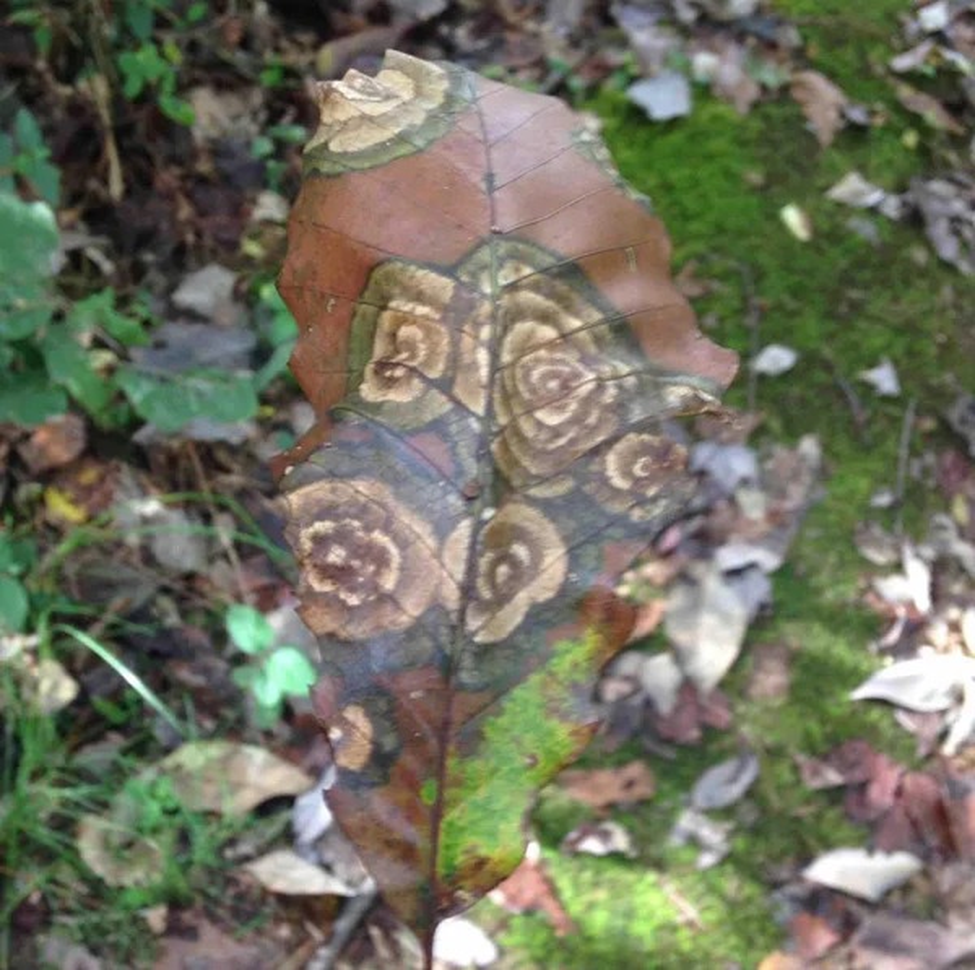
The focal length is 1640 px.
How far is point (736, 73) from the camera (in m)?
0.92
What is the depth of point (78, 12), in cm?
80.3
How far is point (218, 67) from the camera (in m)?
0.88
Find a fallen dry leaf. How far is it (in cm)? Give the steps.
Pixel: (229, 775)
Edges: (148, 769), (314, 782)
Span in the image = √((314 − 148)² + (782 − 769)²) = 167 px
Actual span ≈ 7.0 cm
Distance = focal length × actual span / span in the image = 1640 × 7.0 / 167 = 68.7 cm
